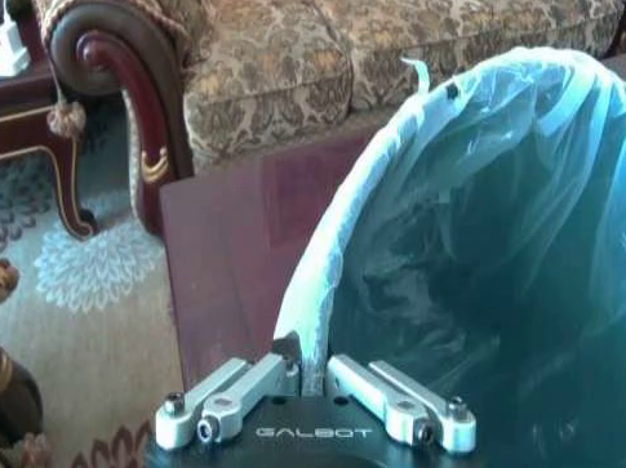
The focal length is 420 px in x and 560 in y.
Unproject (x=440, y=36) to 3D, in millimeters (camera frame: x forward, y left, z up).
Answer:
(1351, -406, 474)

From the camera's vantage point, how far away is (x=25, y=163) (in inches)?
61.64

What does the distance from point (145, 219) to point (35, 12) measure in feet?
1.758

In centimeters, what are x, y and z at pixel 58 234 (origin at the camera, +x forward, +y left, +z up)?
(139.5, 89.0, -0.1)

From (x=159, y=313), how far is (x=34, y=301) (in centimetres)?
41.6

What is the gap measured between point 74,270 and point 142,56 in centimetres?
60.6

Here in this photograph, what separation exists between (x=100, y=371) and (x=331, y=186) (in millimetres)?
797

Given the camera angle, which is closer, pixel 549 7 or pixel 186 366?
pixel 186 366

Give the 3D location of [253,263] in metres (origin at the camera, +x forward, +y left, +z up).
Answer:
(0.730, 0.105, -0.038)

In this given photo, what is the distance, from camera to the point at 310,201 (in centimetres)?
81.8

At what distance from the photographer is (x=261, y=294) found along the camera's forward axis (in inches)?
27.31

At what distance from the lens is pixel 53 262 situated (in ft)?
4.395

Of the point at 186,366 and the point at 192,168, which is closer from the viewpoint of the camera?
the point at 186,366

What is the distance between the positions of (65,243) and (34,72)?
1.567ft

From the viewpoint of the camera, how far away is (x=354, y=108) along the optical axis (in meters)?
1.369

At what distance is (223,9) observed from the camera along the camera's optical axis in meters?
1.417

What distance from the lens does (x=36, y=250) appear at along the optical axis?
1.365 m

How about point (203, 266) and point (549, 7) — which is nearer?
point (203, 266)

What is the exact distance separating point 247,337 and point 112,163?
119.7 cm

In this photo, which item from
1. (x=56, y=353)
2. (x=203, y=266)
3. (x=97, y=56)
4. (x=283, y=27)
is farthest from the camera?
(x=283, y=27)

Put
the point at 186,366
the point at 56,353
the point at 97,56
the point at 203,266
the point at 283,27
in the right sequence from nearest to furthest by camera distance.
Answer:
the point at 186,366, the point at 203,266, the point at 97,56, the point at 56,353, the point at 283,27

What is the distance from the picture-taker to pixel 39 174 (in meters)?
1.539

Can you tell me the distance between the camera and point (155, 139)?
1198 millimetres
